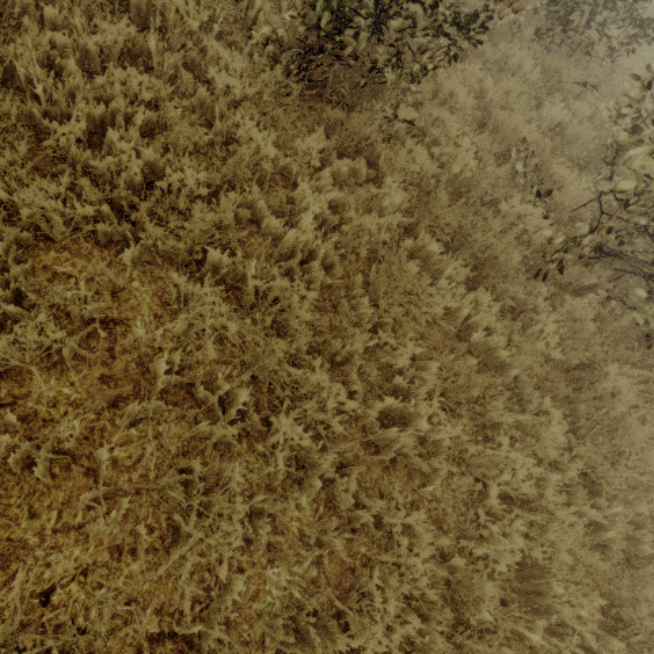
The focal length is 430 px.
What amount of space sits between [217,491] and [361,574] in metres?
1.17

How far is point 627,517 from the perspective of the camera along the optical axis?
450cm

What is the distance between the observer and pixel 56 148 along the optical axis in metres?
3.25

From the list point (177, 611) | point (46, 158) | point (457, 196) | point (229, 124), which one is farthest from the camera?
point (457, 196)

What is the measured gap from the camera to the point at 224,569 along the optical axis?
2.47m

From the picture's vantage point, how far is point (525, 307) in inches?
201

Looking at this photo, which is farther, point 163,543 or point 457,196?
point 457,196

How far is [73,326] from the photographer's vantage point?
3.07 metres

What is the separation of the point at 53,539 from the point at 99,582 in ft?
1.27

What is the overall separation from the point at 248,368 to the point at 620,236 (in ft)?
15.9

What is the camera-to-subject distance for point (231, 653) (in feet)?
9.59

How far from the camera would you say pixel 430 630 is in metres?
3.31

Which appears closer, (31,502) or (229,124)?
(31,502)

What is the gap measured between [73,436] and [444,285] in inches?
138

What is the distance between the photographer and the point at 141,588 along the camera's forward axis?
110 inches

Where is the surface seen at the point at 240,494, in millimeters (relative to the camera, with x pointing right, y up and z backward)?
(-635, -1194, -3229)

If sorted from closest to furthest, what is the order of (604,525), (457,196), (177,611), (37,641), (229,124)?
(37,641)
(177,611)
(229,124)
(604,525)
(457,196)

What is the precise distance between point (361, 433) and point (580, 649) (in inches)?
99.5

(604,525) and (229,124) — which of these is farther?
(604,525)

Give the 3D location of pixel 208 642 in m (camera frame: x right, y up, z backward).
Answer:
(-0.70, -1.82, -2.67)

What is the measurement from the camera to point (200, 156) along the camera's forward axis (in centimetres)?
403

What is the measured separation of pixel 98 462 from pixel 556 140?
7.24 meters

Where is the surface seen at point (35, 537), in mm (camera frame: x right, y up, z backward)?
(-1683, -1203, -2508)
